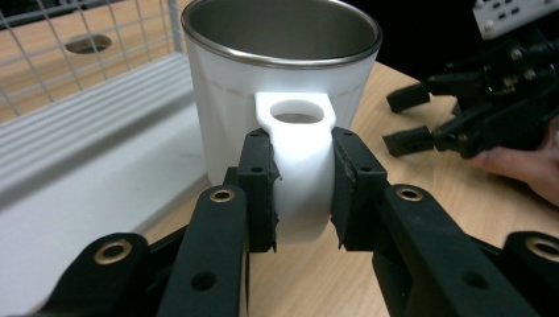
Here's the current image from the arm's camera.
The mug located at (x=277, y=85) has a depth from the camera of 10.0 centimeters.
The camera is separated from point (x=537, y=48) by 19.3 centimeters.
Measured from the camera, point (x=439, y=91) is 28.3 centimeters away.
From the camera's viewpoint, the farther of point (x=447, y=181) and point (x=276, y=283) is point (x=447, y=181).
